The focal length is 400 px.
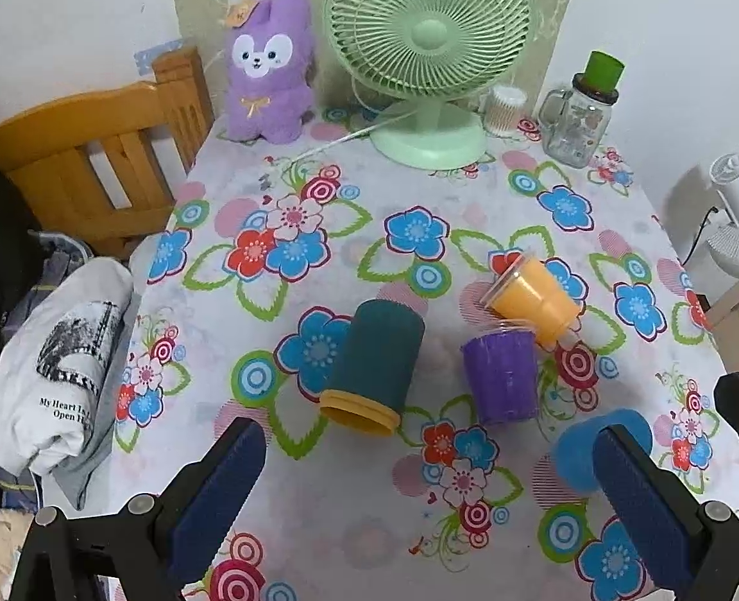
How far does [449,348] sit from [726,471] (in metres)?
0.373

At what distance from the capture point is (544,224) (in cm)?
47.0

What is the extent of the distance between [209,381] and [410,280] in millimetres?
234

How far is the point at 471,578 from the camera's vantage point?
10.33 inches

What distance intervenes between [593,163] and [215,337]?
616mm

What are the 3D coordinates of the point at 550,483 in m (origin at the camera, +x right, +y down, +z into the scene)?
(0.160, 0.167, 0.303)

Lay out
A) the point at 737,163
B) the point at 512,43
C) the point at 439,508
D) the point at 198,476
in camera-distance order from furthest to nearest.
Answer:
1. the point at 737,163
2. the point at 512,43
3. the point at 439,508
4. the point at 198,476

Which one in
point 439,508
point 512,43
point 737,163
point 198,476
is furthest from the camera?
point 737,163

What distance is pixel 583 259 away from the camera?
17.32 inches

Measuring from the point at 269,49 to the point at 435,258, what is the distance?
369 mm

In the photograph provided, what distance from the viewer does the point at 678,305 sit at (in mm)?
403

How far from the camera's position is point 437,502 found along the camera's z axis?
301 millimetres

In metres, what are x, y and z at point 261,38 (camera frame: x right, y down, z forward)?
(-0.163, -0.359, 0.446)

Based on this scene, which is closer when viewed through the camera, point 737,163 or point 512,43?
point 512,43

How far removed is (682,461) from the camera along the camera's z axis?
0.974 feet

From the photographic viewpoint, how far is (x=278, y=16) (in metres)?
0.437

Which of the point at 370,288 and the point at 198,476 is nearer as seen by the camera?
the point at 198,476

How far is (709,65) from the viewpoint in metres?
0.442

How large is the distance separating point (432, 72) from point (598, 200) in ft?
1.059

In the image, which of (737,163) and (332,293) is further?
(737,163)

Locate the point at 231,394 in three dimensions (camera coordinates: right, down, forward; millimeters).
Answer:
(-134, 88, 354)

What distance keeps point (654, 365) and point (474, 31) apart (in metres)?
0.412

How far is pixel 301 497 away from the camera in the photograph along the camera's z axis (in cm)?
30.4
